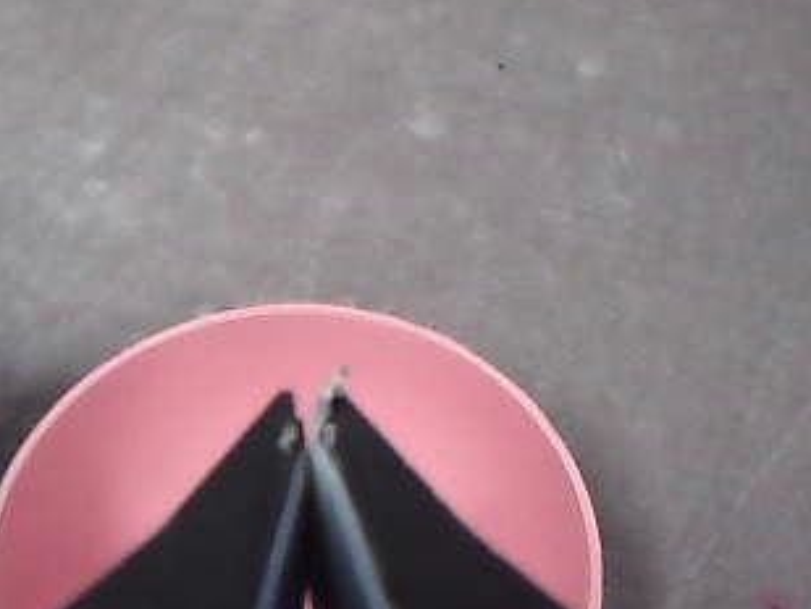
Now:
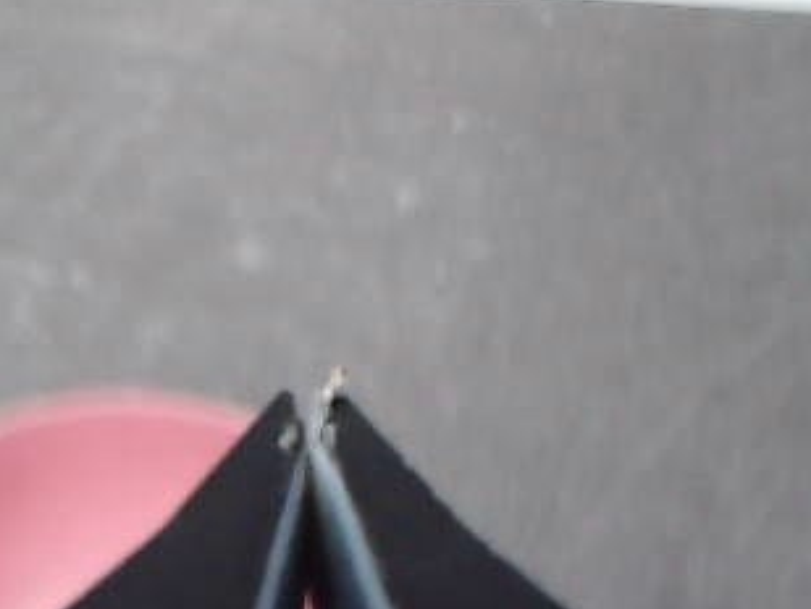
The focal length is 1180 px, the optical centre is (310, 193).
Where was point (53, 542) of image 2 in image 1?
hidden
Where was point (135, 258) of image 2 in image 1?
[309, 121]
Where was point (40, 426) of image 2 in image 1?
[241, 327]
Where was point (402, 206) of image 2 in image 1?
[586, 77]
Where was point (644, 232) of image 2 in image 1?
out of view
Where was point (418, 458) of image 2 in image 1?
[599, 359]
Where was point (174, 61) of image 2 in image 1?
out of view
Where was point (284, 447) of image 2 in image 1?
on the gripper
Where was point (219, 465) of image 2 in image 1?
on the gripper
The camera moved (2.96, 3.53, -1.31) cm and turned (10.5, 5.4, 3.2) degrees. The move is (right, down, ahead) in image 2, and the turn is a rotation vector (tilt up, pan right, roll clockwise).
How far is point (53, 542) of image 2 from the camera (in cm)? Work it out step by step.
Same point in image 1: hidden, so can't triangulate
Estimated depth ~ 34.6 cm
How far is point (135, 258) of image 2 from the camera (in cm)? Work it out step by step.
Same point in image 1: (309, 121)
Lens distortion: small
Corrected for the turn = (309, 121) rotated by (-10.5, -5.4, -3.2) degrees = (199, 342)
Shift in y = 342 - 258 = 84 px
Pixels from centre = 342 - 193 = 149 px
Depth = (focal length * move down - pixels from centre * move ahead) / shift = (1180 * 3.53 - 149 * (-1.31)) / 84 = (4165.4 - (-195.19)) / 84 = 4360.59 / 84 = 51.9 cm
